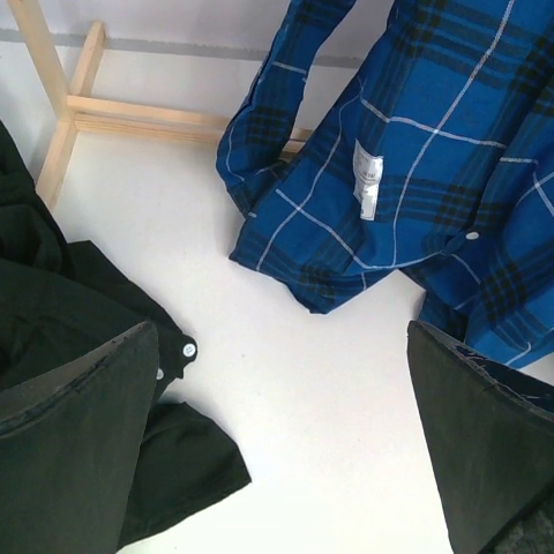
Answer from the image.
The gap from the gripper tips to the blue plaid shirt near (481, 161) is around 24 cm.
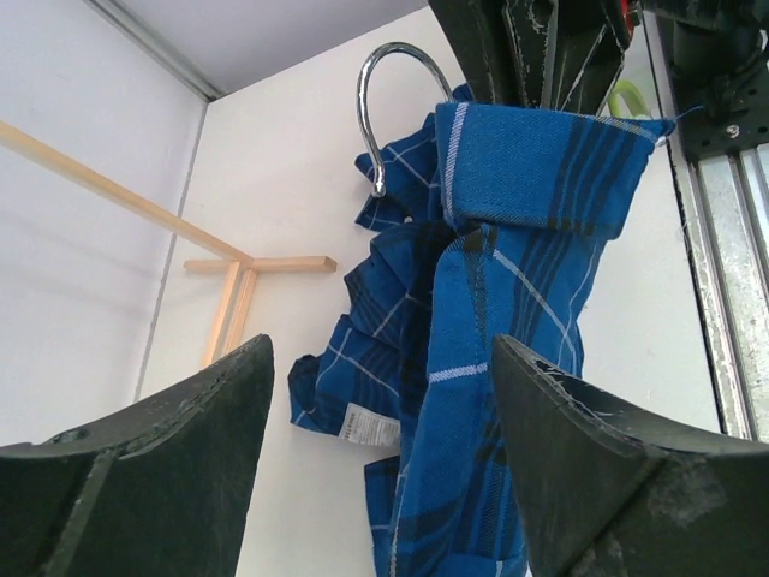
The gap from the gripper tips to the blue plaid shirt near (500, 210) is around 7 cm.
